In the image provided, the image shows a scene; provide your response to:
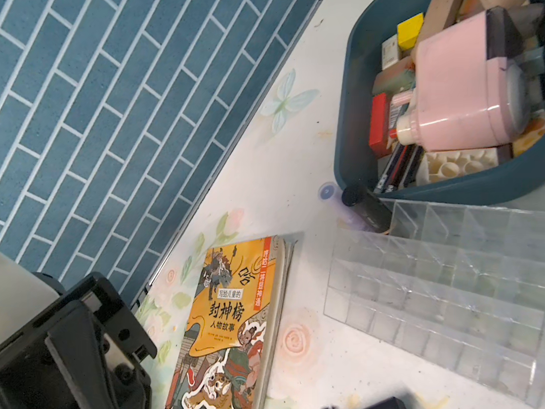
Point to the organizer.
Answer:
(456, 297)

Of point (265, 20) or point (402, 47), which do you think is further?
point (265, 20)

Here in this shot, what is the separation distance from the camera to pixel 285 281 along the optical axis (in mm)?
409

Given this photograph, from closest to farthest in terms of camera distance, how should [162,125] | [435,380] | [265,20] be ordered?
[435,380]
[162,125]
[265,20]

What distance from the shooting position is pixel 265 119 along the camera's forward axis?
1.928 feet

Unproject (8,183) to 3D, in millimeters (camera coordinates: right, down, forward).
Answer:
(-428, -33, 490)

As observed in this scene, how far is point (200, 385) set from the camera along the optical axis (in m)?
0.400

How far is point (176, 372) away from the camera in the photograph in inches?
17.23

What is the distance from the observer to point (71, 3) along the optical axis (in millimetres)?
480

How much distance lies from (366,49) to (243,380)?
37.4 cm

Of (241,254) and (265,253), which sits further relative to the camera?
(241,254)

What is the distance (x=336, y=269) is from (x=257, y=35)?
0.461m

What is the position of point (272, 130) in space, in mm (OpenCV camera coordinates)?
(-5, -107, 561)

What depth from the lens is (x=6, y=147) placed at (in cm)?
47.5

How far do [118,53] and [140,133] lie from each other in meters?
0.122

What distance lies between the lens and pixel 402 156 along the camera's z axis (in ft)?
1.155

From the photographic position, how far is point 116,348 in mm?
152

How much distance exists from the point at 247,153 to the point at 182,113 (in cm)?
15.1
